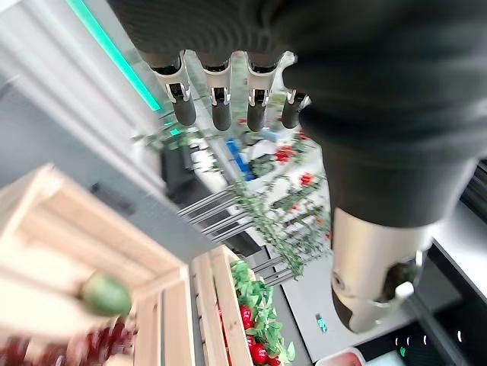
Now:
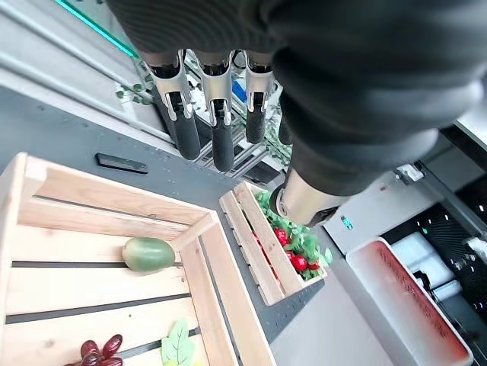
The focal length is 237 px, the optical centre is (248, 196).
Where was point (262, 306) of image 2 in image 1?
out of view
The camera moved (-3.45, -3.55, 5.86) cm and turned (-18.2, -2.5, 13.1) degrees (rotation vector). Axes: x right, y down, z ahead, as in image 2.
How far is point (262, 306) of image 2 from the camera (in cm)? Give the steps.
In image 1: out of view, so can't triangulate
Depth ≈ 64.0 cm
